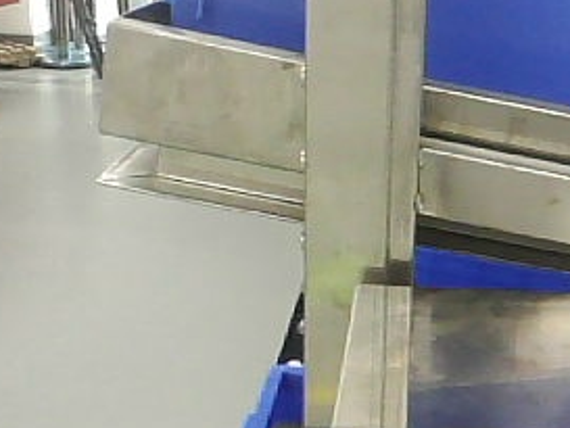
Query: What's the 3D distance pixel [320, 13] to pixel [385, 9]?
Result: Looks like 3.4 cm.
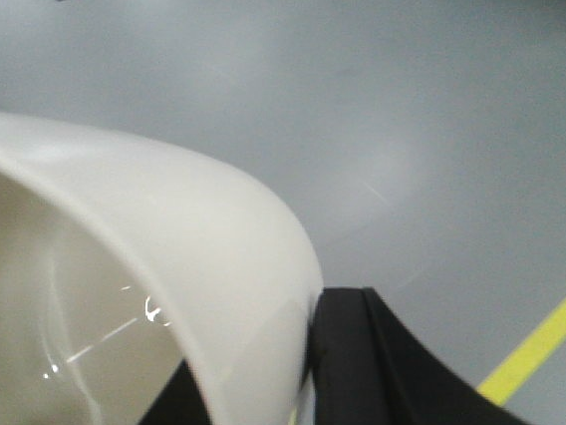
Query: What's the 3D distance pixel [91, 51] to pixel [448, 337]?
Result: Looks like 162.2 cm.
